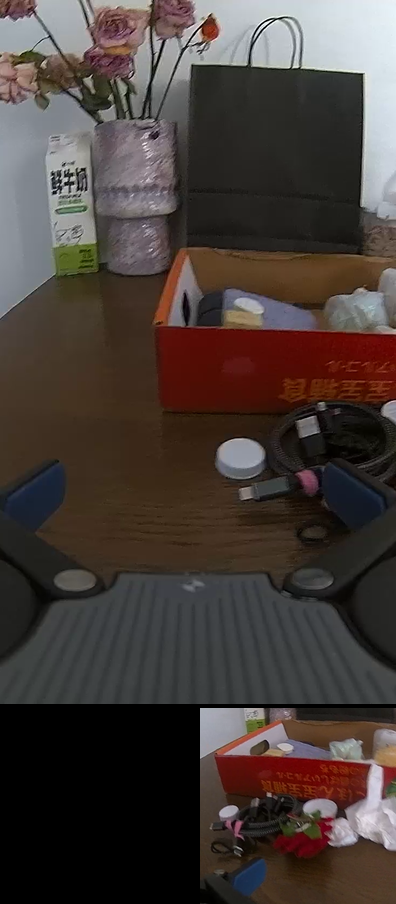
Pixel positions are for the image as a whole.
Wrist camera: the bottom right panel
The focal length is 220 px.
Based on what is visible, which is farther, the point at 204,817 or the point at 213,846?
the point at 204,817

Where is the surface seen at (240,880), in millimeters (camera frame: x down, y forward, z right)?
(36, 102, -30)

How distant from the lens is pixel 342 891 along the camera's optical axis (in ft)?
0.590

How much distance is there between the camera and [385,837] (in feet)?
0.696

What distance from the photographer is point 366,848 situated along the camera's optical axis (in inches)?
8.58

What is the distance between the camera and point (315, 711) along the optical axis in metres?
0.567

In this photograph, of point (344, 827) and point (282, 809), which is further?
point (282, 809)

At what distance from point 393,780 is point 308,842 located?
11.8cm

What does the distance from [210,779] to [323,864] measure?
1.065 feet

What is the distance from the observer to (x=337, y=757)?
0.339 m

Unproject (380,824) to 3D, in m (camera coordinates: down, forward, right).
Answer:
(0.020, 0.214, 0.085)

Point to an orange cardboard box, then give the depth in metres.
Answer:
(305,784), 0.279 metres

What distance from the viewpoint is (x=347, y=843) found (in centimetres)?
21.9

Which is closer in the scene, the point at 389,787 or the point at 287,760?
the point at 389,787

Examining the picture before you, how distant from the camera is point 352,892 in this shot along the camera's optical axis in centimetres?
17.7

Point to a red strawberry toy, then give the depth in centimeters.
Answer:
[303, 842], 19.4 centimeters

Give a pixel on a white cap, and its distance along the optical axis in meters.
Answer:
[229, 813], 0.291 meters

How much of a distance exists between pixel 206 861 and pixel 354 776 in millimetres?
199

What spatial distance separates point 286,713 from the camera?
0.621 m

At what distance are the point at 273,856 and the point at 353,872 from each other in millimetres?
86

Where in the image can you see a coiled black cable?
[270,816]
